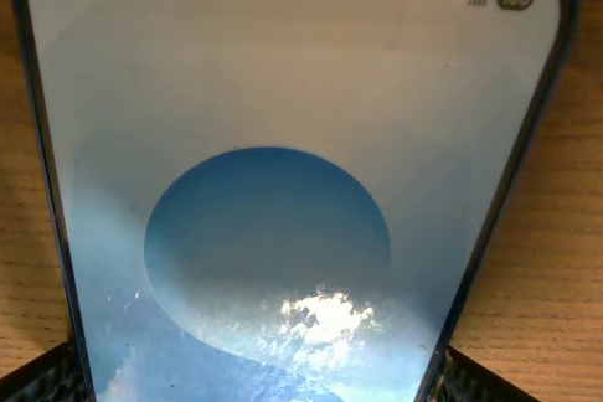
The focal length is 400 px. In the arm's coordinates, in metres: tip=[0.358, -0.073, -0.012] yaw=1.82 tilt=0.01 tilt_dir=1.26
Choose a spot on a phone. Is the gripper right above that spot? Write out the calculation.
Phone: pixel (284, 137)
Going straight down, the gripper lands at: (252, 366)
Offset right in the image ~ 0.005 m
Offset up in the image ~ 0.056 m
Image right, in the arm's axes = (cos(yaw), sin(yaw)) = (cos(1.82), sin(1.82)) = (-0.247, 0.969)
Image up, in the arm's axes = (-sin(yaw), cos(yaw)) = (-0.969, -0.247)
Move = offset right * image right + offset up * image up = 0.005 * (-0.247, 0.969) + 0.056 * (-0.969, -0.247) = (-0.055, -0.009) m
Target = tip + move = (0.358, -0.073) + (-0.055, -0.009) = (0.303, -0.082) m
Distance to move = sqrt((-0.055)**2 + (-0.009)**2) = 0.056 m
Lined up (within 0.02 m)? 0.056 >= 0.02, so no
